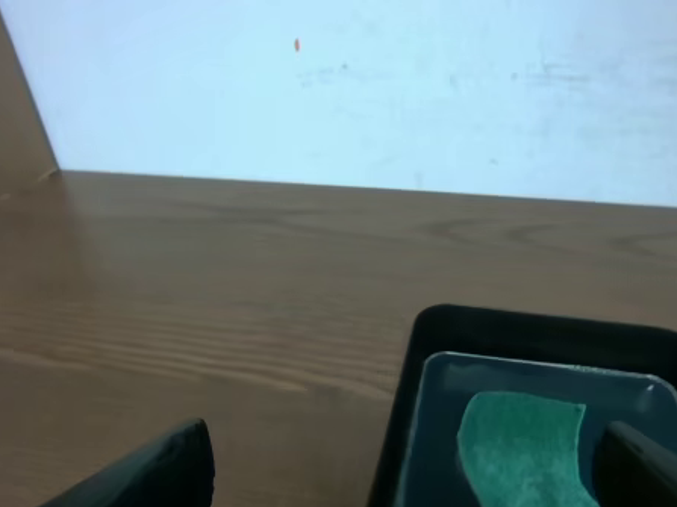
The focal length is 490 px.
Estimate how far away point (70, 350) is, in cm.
35.6
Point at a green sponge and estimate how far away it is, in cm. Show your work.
Position in the image: (520, 429)
Endpoints: (470, 481), (577, 462)
Span in the image = sqrt((577 - 470)^2 + (481 - 462)^2) = 109 px
True span: about 5.6 cm
Depth = focal length * true span / span in the image = 490 * 5.6 / 109 = 25.2 cm
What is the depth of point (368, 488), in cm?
26.7
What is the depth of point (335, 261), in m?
0.47
